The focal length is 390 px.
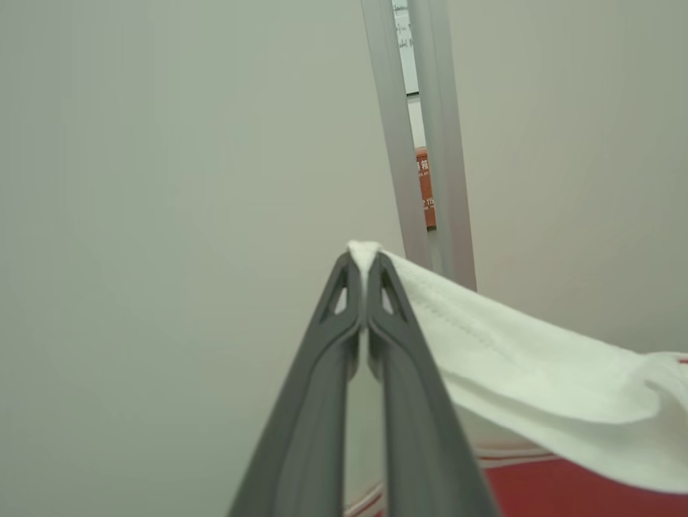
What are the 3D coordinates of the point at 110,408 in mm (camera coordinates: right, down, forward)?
(-275, 177, 457)

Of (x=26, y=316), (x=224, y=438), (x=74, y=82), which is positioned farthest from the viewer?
(x=224, y=438)

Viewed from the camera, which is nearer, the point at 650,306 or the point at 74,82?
the point at 74,82

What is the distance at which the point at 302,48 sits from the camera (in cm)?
37.5

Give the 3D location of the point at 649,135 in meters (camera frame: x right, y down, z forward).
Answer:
(0.360, -0.145, 0.435)

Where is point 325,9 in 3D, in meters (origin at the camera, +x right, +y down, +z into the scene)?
(-0.018, -0.245, 0.367)

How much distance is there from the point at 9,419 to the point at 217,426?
0.781 feet

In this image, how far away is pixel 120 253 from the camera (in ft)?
1.34

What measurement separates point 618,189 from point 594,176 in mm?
38

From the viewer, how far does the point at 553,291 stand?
0.48m

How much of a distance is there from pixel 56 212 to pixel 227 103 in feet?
0.68

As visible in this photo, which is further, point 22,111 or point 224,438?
point 224,438

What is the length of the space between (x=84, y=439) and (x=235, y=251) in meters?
0.30

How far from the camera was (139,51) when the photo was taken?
0.36m

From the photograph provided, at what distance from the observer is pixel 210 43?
1.192 feet

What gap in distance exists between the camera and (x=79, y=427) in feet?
1.50

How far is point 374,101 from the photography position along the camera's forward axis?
1.301 feet

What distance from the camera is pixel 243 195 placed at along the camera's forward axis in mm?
407

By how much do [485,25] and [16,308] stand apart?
58.0 centimetres

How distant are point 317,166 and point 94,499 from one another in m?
0.50

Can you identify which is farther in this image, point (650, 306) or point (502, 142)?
point (650, 306)

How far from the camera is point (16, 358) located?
425 millimetres

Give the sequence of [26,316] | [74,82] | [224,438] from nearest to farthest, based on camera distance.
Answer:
[74,82]
[26,316]
[224,438]
